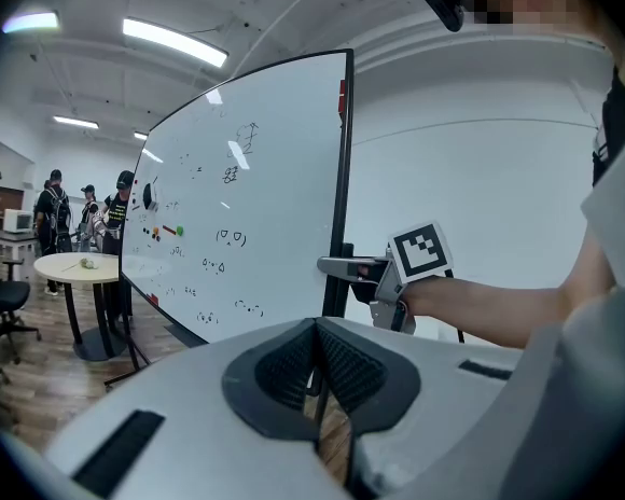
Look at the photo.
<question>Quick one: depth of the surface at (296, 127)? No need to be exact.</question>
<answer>31 cm.</answer>
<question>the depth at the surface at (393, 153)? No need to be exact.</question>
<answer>111 cm.</answer>
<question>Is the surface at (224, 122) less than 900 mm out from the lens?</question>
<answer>Yes.</answer>
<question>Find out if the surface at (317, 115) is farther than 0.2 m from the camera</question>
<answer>Yes.</answer>
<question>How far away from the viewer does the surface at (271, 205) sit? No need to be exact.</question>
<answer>32 cm.</answer>
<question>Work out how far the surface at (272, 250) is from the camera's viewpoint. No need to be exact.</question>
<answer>32 cm.</answer>
